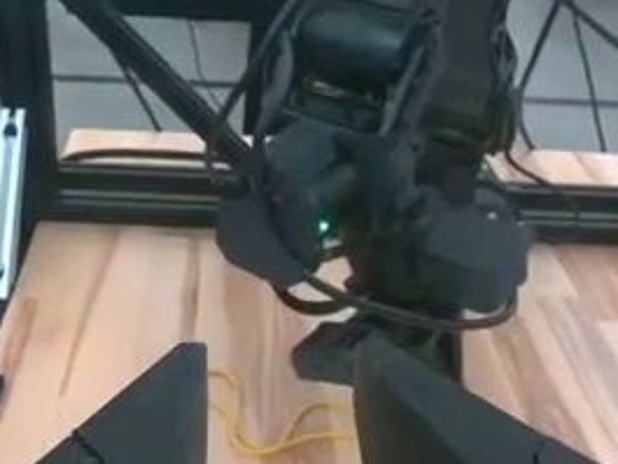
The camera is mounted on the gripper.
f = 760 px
Query: What's the depth to the spot at 215,185?
a) 366 mm
b) 695 mm
Result: b
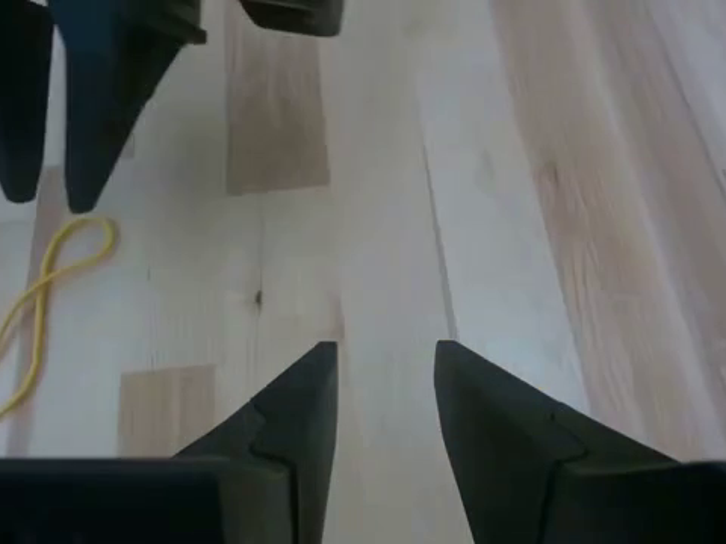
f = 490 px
Query: What's the depth to the spot at 260,163?
a) 221 mm
b) 127 mm
Result: a
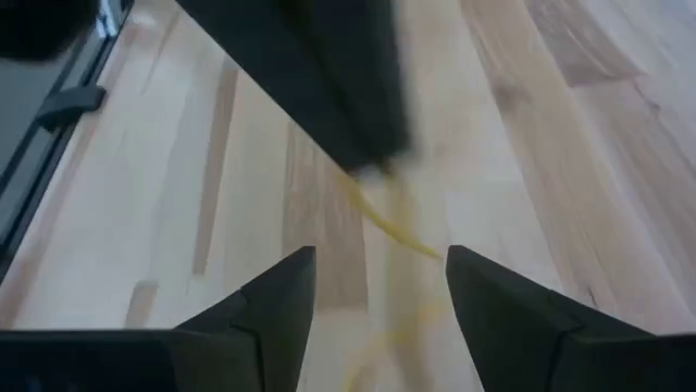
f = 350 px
Query: What's the depth to the spot at 407,272?
a) 173 mm
b) 106 mm
c) 283 mm
Result: a
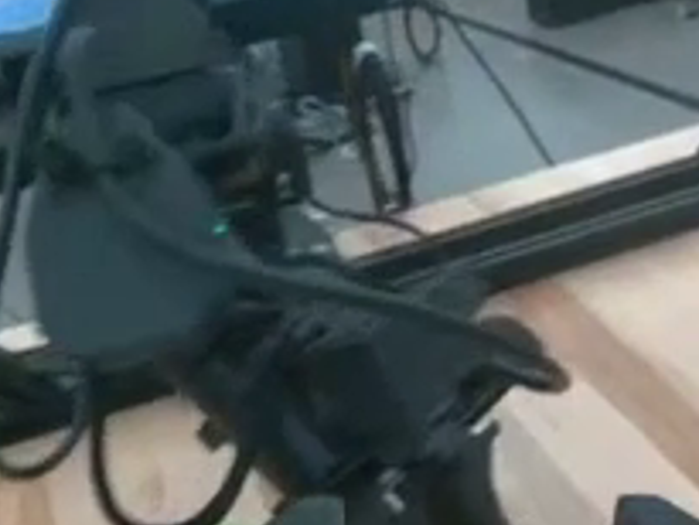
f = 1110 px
Query: What's the depth to the spot at 584,63?
a) 7696 mm
b) 13647 mm
c) 4340 mm
Result: c
